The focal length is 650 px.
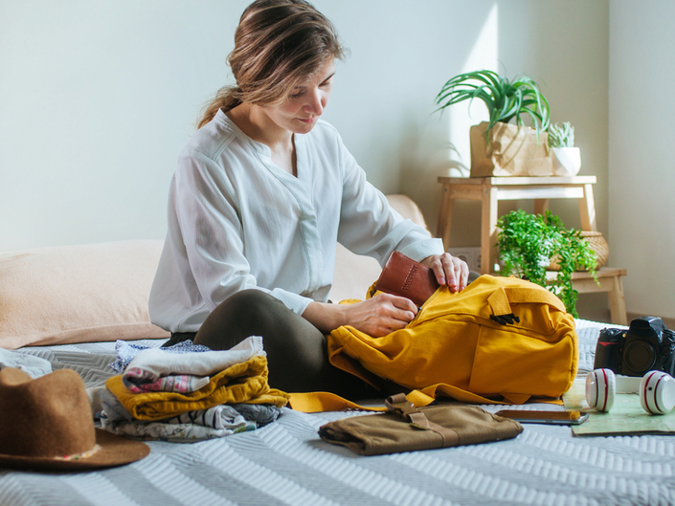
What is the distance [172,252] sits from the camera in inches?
48.9

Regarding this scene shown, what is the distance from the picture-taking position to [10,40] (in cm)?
167

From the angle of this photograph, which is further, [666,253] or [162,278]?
[666,253]

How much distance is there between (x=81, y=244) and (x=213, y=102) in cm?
65

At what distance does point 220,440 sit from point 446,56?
1975 millimetres

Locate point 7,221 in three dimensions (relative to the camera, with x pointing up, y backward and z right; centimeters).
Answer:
(8, -170, -87)

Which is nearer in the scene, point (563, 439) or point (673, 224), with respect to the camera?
point (563, 439)

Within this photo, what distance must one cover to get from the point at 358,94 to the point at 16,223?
1162 mm

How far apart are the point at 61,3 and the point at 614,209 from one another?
2.32 m

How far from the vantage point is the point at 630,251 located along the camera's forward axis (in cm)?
281

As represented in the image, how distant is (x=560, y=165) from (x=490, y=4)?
0.69 meters

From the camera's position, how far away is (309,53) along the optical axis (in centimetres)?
110

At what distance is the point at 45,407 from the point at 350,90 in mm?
1739

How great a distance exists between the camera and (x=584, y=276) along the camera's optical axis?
232 cm

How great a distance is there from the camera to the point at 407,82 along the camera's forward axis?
92.2 inches

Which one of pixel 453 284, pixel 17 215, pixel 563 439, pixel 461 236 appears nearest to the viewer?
pixel 563 439

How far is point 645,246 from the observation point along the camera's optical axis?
2.75m

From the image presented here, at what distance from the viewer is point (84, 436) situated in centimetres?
71

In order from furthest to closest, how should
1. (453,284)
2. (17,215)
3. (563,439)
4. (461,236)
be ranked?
1. (461,236)
2. (17,215)
3. (453,284)
4. (563,439)

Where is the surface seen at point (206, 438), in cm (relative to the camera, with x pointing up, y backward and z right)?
(-23, -79, -16)

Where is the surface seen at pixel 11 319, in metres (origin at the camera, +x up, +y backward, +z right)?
(-0.14, -1.37, -0.69)

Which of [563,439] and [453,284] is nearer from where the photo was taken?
[563,439]

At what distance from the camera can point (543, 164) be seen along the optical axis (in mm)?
2307
